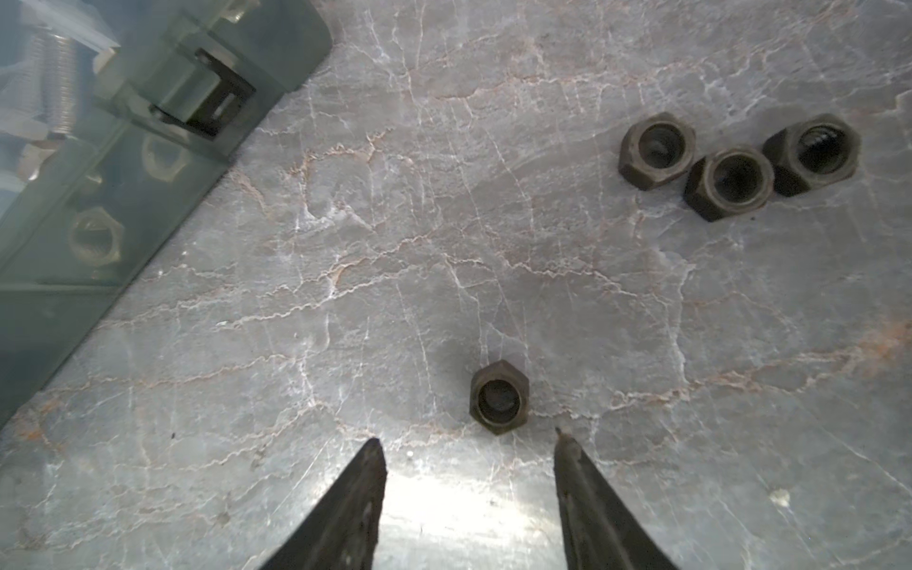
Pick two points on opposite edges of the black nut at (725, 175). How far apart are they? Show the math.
Actual size ≈ 2.0 cm
Edges: (718, 152), (738, 213)
Size in pixels = √((738 - 718)² + (213 - 152)²) = 64 px
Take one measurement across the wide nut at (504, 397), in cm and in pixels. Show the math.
Actual size ≈ 2.0 cm
Edges: (470, 395), (528, 399)
Size in pixels = √((528 - 470)² + (399 - 395)²) = 58 px
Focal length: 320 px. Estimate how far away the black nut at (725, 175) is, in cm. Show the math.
Distance from the camera = focal length × actual size / size in pixels = 320 × 2.0 / 64 = 10.0 cm
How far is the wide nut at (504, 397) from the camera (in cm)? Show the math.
Distance from the camera = focal length × actual size / size in pixels = 320 × 2.0 / 58 = 11.0 cm
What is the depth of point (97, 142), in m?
0.104
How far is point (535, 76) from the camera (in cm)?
12.7
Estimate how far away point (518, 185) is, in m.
0.126
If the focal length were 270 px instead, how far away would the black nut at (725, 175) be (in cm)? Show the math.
Distance from the camera = focal length × actual size / size in pixels = 270 × 2.0 / 64 = 8.4 cm
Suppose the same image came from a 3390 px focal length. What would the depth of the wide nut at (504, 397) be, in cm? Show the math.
Distance from the camera = focal length × actual size / size in pixels = 3390 × 2.0 / 58 = 116.9 cm
